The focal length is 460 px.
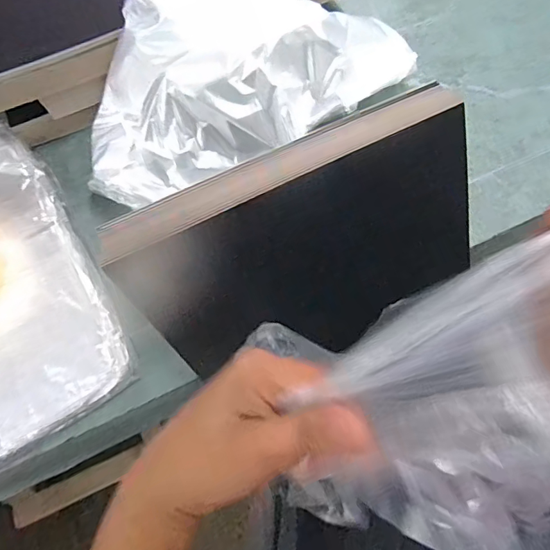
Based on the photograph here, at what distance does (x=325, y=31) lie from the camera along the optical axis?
41.4 cm

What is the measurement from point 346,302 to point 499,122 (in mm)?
302

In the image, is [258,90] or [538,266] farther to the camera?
[258,90]

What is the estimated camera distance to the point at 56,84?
1.602ft

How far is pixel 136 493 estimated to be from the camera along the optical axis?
0.248m

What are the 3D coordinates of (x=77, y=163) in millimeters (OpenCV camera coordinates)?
(-220, -133, 550)

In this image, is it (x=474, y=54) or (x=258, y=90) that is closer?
(x=258, y=90)

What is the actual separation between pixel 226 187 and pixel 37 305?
265 mm

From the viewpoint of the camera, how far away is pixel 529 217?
433 mm

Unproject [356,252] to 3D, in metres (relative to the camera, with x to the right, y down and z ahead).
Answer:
(0.065, -0.019, 0.348)

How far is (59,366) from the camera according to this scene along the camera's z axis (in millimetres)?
446

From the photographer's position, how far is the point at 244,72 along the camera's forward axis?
0.403 m

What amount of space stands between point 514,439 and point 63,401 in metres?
0.378

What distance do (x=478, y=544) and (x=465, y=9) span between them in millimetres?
587

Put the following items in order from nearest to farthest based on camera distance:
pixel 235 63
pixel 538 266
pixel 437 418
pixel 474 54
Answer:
pixel 538 266
pixel 437 418
pixel 235 63
pixel 474 54

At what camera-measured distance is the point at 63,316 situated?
45.7 centimetres

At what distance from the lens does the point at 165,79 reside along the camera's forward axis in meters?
0.409

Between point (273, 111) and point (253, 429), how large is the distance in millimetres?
302

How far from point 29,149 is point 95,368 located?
26.5cm

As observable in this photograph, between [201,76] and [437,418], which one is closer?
[437,418]

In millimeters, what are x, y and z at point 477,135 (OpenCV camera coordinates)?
(227, -155, 468)

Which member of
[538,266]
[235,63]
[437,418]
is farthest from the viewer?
[235,63]

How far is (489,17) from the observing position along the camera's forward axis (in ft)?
1.697
